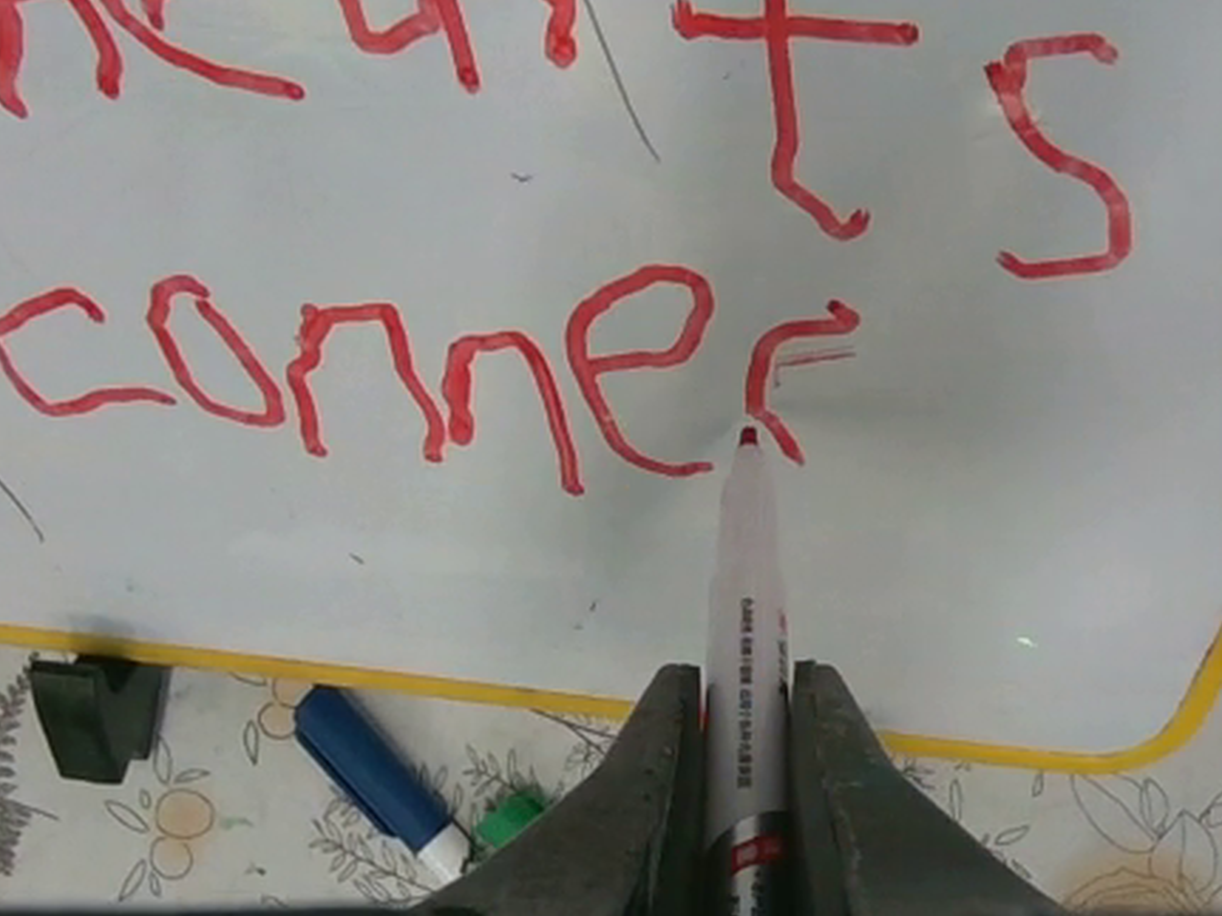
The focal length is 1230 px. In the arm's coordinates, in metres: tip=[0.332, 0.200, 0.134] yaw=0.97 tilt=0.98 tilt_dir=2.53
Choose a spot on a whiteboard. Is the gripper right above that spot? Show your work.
Whiteboard: pixel (1039, 202)
Going straight down, the gripper lands at: (748, 695)
Gap right in the picture ~ 0.041 m
Gap up in the picture ~ 0.068 m
Picture right, in the arm's axes = (cos(yaw), sin(yaw)) = (cos(0.97), sin(0.97)) = (0.565, 0.825)
Picture up, in the arm's axes = (-sin(yaw), cos(yaw)) = (-0.825, 0.565)
Move = gap right * picture right + gap up * picture up = 0.041 * (0.565, 0.825) + 0.068 * (-0.825, 0.565) = (-0.033, 0.072) m
Target = tip + move = (0.332, 0.200) + (-0.033, 0.072) = (0.299, 0.272) m
Length of the move = sqrt((-0.033)**2 + 0.072**2) = 0.079 m
Lined up (within 0.02 m)? 0.079 >= 0.02, so no
